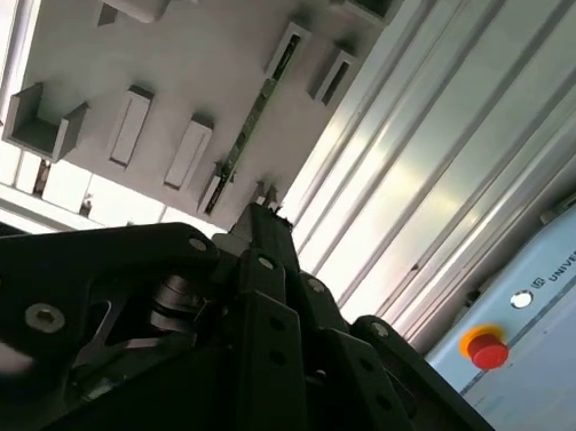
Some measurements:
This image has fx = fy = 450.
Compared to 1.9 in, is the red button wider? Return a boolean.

false

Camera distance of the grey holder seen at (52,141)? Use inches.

12 in

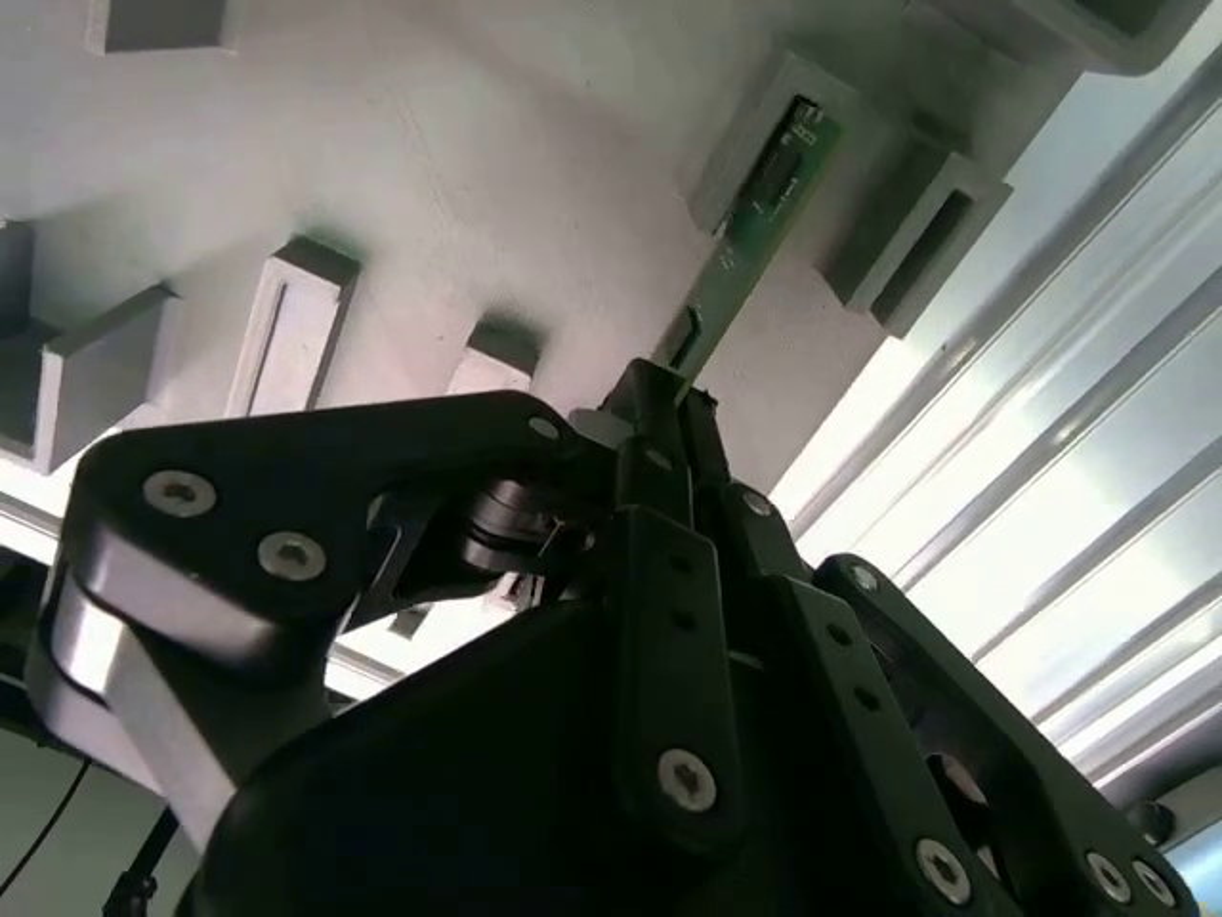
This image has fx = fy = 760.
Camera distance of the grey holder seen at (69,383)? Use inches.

6 in

